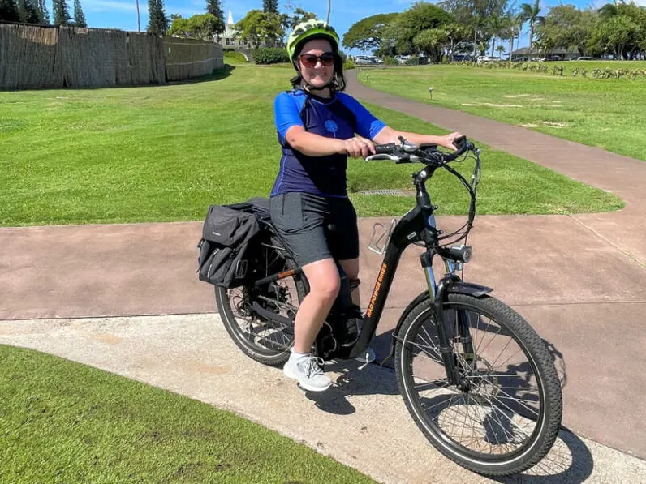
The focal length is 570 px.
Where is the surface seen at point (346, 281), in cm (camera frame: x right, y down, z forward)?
(13, 21, 306)

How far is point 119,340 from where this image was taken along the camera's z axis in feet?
12.0

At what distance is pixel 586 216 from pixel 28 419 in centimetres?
550

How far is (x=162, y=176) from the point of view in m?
8.07

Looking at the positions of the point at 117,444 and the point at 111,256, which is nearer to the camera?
the point at 117,444

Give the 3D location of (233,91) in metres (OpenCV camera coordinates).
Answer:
(-3.60, -6.09, 23.24)

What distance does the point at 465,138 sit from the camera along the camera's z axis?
2.64 meters

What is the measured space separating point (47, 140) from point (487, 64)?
59.1m

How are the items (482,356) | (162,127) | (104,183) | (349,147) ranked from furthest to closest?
(162,127) > (104,183) > (482,356) > (349,147)

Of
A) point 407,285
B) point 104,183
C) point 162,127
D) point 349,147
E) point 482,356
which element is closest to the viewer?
point 349,147

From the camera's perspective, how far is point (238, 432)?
2.72 meters

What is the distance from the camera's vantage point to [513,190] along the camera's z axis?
23.5ft

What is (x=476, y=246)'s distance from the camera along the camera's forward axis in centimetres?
516

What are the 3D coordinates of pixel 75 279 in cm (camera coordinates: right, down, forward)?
(-193, 29, 459)

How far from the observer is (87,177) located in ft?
26.3

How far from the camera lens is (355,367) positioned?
3379 millimetres

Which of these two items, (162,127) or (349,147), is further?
(162,127)

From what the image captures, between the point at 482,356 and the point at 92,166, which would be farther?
the point at 92,166

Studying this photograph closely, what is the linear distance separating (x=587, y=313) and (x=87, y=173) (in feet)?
22.7

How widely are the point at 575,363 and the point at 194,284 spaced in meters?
2.79

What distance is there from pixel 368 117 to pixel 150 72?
26641 mm

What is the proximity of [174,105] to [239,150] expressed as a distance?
27.9 ft

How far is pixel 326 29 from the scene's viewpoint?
2828mm
